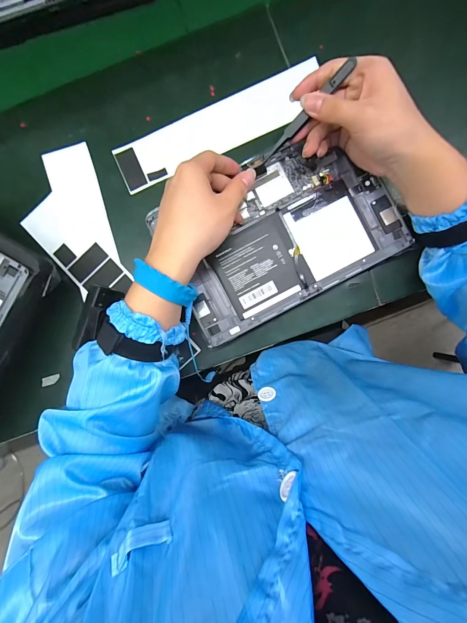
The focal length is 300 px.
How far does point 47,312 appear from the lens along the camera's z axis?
0.36m

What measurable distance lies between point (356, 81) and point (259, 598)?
38.6 cm

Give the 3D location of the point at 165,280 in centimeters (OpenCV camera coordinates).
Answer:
(-5.8, -2.6, 24.9)

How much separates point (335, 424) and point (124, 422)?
18.1 centimetres

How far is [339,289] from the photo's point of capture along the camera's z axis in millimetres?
360

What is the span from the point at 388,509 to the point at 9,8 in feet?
2.05

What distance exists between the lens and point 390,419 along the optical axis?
0.22 metres

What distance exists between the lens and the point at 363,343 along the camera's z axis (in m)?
0.53

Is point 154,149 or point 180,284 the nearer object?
point 180,284

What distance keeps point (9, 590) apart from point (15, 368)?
0.23 m

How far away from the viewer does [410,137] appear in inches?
10.17

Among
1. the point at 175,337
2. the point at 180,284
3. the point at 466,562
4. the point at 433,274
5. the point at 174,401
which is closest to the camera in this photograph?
the point at 466,562

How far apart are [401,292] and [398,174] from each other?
0.14 m

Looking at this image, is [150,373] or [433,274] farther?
[433,274]

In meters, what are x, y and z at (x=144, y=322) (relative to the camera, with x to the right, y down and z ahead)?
(-0.076, 0.010, 0.255)

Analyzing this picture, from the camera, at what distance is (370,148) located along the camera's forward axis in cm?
27.7

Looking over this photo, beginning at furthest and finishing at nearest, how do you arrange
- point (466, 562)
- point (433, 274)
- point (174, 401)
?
point (174, 401) > point (433, 274) > point (466, 562)

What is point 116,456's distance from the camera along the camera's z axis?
0.27 m

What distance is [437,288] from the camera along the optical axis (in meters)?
0.32

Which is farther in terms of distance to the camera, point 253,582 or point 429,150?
point 429,150

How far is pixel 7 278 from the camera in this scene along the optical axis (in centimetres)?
29.3

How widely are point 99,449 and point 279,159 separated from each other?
1.140ft

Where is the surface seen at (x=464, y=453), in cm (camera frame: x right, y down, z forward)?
(14.5, 8.9, 18.6)
